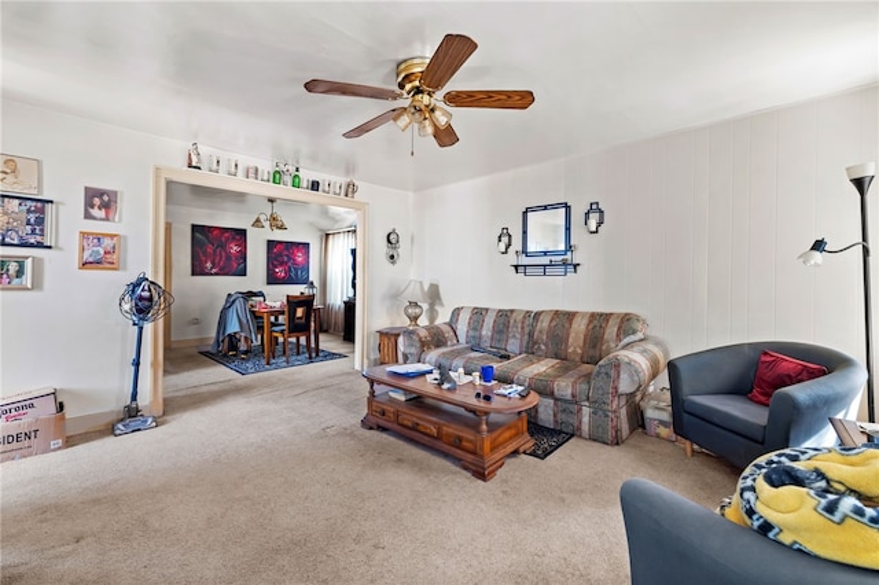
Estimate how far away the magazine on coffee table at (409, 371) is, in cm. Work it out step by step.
Opposite edges: (387, 372), (434, 368)
Real span ≈ 37.5 cm
Apparent span = √((434 - 387)² + (372 - 368)²) = 47 px
Focal length ≈ 380 px
Distance = focal length · real span / apparent span = 380 · 37.5 / 47 = 303.2 cm
